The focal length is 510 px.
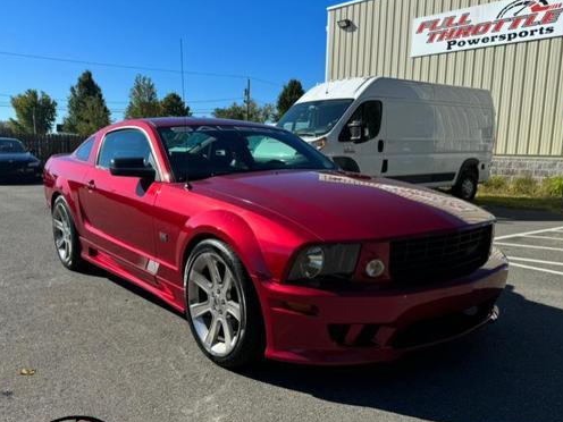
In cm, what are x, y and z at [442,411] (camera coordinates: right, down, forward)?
(80, 99, 250)

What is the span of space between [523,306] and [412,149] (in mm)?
6743

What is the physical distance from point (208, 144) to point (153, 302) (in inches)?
53.2

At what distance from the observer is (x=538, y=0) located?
1469cm

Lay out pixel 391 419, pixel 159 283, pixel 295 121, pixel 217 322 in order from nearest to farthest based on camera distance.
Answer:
pixel 391 419
pixel 217 322
pixel 159 283
pixel 295 121

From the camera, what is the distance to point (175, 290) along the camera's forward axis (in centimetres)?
334

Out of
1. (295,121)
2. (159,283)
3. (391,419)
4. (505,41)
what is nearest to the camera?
(391,419)

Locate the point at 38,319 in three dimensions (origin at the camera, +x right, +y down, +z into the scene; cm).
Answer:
(-177, 79, 373)

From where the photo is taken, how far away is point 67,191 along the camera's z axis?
4.94m

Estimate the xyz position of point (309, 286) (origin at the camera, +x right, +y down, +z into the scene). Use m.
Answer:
(0.14, 0.37, 2.50)

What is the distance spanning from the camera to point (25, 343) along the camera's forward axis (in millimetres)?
3298

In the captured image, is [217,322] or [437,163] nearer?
[217,322]

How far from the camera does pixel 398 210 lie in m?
2.86

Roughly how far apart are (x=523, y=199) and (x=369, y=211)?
12160mm

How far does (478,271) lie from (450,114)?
9110 mm

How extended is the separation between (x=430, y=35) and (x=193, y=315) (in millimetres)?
16415

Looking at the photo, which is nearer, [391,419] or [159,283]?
[391,419]

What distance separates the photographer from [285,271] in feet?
8.27

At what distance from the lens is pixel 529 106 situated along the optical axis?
15.1 m

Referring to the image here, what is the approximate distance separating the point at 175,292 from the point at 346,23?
17941mm

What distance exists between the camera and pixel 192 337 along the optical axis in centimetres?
341

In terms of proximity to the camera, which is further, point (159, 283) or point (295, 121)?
point (295, 121)

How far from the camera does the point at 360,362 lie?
2505 mm
